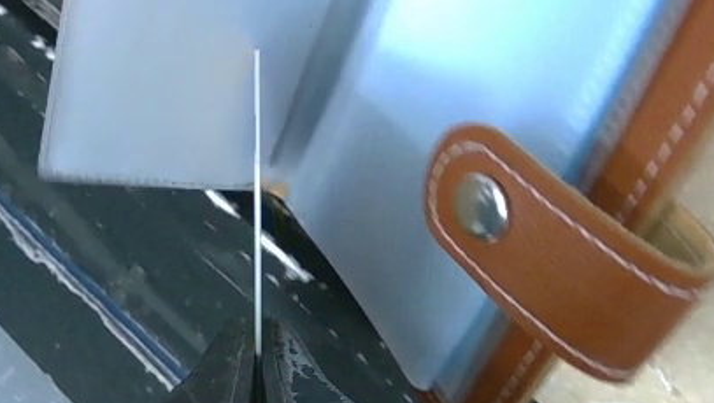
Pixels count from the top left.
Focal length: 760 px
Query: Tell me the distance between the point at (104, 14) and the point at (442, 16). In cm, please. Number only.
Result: 6.3
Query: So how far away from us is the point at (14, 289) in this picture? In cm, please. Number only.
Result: 25.2
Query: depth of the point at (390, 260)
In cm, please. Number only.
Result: 15.2
